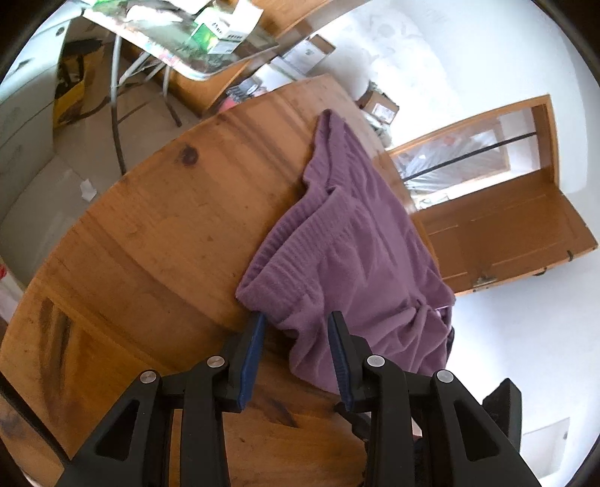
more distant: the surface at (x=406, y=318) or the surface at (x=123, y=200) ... The surface at (x=406, y=318)
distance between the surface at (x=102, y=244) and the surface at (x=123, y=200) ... 1in
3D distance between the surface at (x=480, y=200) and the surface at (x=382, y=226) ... 78in
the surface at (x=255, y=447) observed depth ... 4in
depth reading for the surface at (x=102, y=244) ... 3in
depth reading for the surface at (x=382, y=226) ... 12in
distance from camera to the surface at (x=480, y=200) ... 60in
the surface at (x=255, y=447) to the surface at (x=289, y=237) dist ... 5in
